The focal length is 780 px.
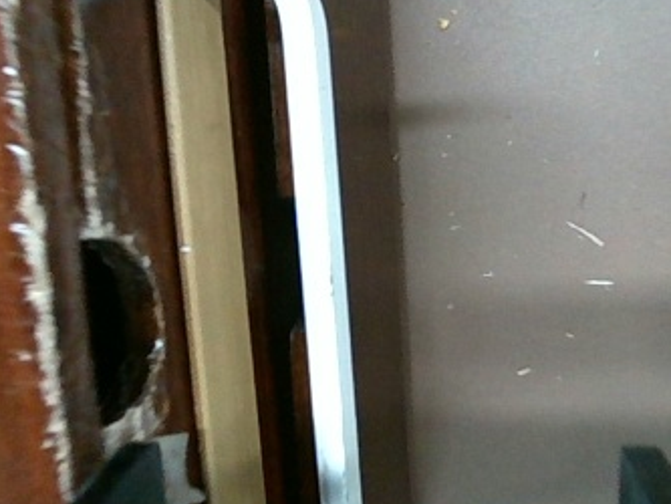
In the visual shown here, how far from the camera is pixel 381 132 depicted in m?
0.305

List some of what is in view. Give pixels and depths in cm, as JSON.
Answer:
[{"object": "handle", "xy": [323, 287], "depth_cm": 18.7}]

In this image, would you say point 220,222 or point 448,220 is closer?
point 220,222

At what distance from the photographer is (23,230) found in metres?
0.145

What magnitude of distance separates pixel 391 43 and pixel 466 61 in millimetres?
33

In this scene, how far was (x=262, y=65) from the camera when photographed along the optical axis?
0.688 feet

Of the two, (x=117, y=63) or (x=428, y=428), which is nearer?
(x=117, y=63)

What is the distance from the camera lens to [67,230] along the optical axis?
150 mm

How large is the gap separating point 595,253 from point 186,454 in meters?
0.198

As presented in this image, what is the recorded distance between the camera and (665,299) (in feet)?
1.015

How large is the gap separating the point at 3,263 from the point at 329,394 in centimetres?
8.2

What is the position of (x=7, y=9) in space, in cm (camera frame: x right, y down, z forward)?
(-5.7, -4.3, 13.8)

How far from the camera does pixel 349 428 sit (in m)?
0.199

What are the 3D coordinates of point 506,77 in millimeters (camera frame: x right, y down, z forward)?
(70, -71, 312)

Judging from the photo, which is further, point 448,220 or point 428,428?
point 428,428

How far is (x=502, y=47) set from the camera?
0.311 m

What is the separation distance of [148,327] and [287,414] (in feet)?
0.210

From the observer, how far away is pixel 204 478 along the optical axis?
0.619 feet
